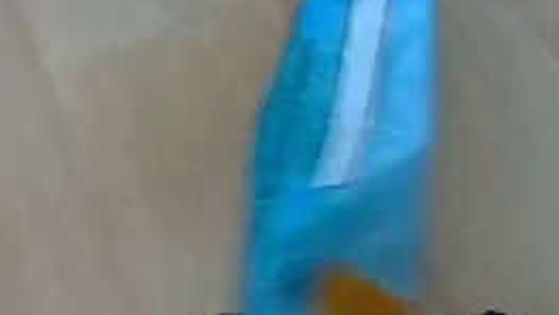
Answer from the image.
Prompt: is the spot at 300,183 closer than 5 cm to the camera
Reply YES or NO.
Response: NO

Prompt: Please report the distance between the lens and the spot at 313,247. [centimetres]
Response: The spot at 313,247 sits about 9 cm away.

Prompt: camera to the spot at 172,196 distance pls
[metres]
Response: 0.12 m, roughly.

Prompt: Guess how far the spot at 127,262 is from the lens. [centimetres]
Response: Close to 12 cm.

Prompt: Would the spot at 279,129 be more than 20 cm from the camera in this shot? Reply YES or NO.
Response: NO

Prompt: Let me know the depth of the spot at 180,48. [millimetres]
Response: Close to 139 mm.

